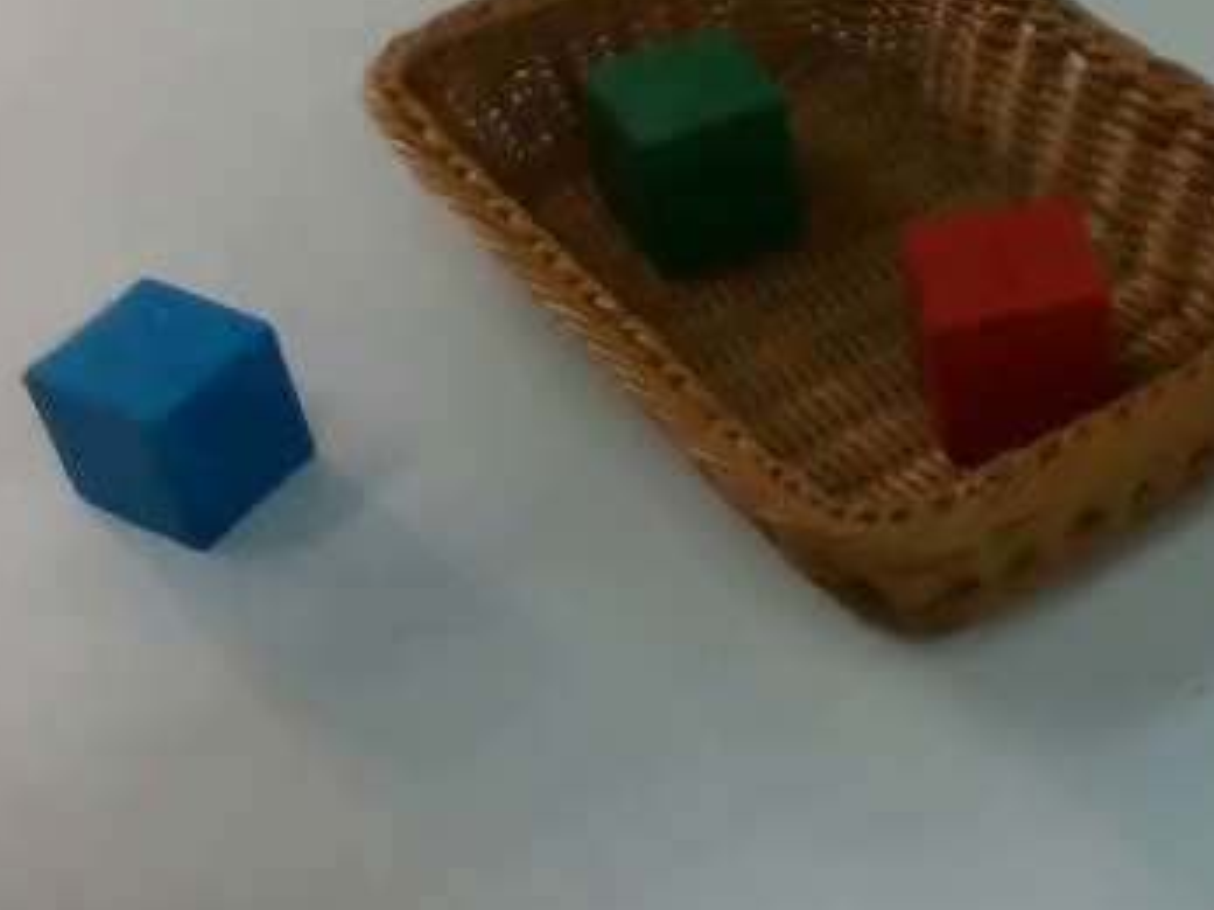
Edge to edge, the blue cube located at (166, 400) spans 76 mm.
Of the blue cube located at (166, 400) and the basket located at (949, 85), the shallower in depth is the blue cube.
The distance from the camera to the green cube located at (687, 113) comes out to 639 mm.
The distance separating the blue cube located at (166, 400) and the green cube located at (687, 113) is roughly 173 mm.
